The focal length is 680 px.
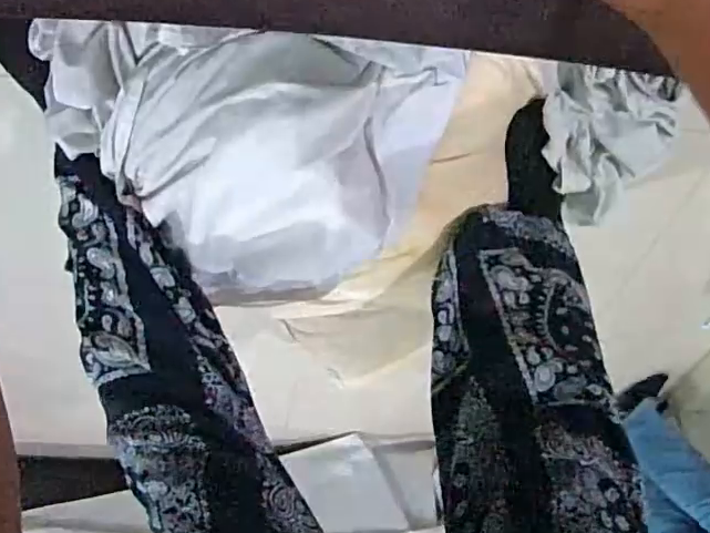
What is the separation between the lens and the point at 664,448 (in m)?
1.512

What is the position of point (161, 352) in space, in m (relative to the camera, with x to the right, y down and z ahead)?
(-0.176, 0.080, 0.600)

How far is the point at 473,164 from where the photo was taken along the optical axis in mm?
760

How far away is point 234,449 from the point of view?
568 mm

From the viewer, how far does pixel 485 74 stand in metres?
0.655

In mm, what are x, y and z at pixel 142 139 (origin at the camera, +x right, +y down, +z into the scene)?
(-196, -111, 595)

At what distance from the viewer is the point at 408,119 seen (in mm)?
626

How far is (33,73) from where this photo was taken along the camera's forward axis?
0.607m

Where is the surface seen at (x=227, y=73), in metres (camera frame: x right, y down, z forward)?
(-0.112, -0.161, 0.557)

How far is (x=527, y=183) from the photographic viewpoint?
0.877 meters

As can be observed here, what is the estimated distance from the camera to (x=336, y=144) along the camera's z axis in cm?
58.5

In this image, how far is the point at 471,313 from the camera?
0.810 metres
